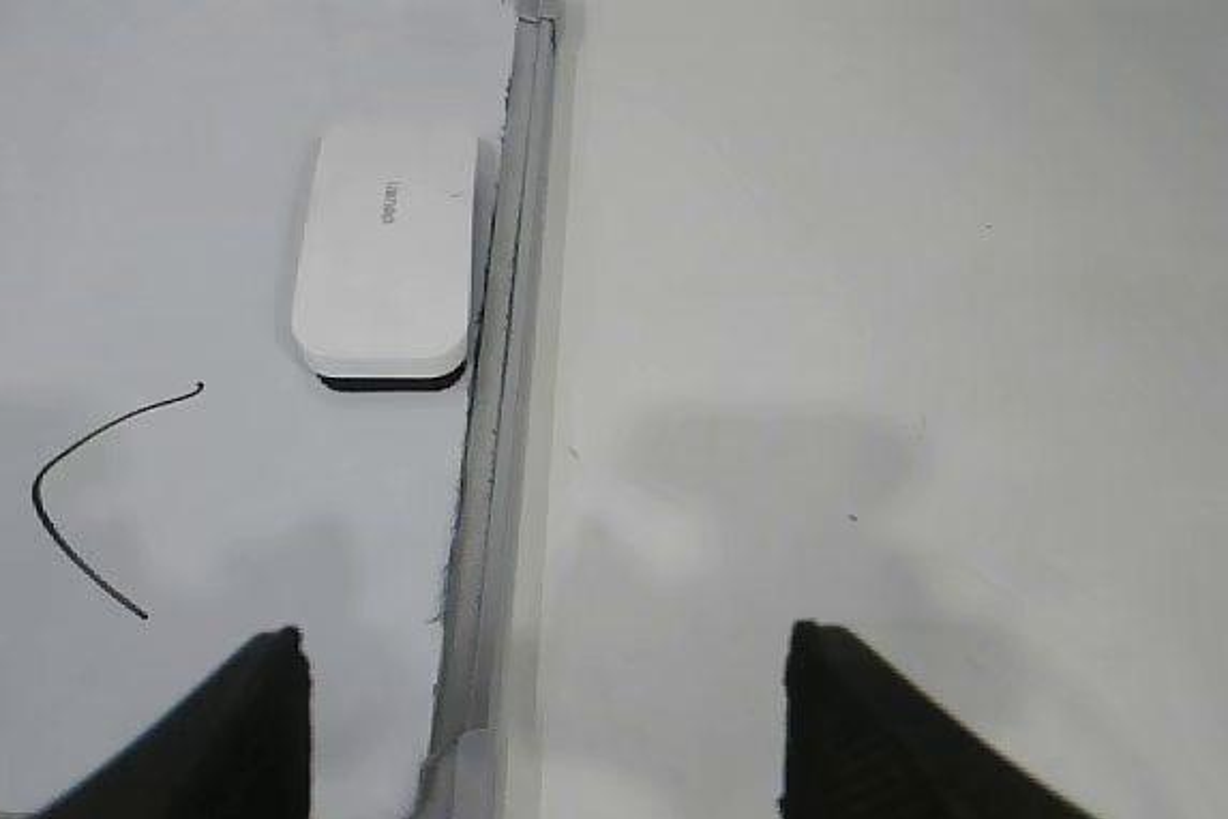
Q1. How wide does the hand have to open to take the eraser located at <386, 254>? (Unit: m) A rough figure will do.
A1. 0.06m

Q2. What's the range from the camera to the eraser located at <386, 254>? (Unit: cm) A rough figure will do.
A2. 37cm

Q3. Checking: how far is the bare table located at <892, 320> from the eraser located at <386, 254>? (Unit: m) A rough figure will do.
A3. 0.19m

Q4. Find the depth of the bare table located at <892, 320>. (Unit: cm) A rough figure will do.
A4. 41cm

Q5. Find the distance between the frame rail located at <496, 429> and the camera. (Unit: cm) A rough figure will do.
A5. 36cm

